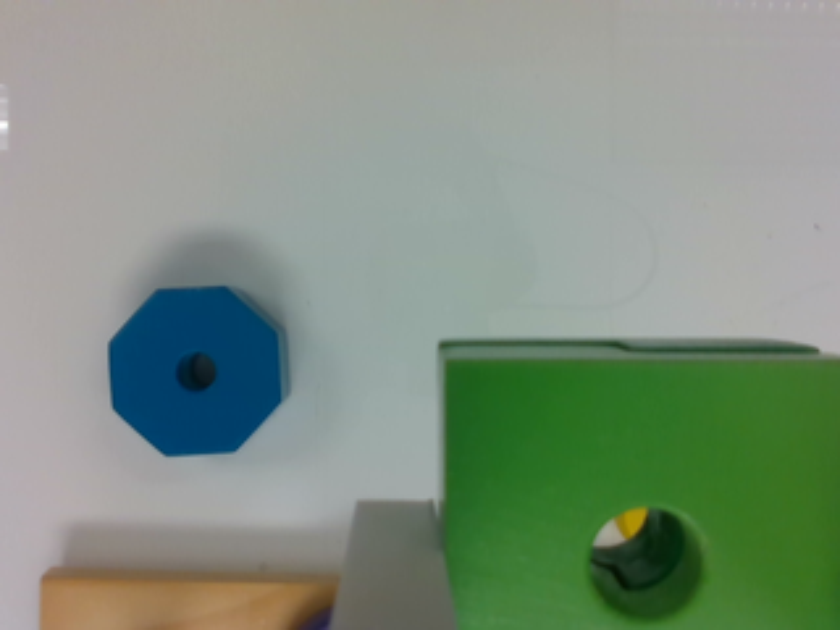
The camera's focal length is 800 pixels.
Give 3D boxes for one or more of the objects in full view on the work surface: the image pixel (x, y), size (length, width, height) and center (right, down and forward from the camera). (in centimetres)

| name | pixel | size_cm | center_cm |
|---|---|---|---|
| blue octagonal block | [195, 371] | [7.0, 6.8, 2.8] | [-9.3, 2.3, 35.1] |

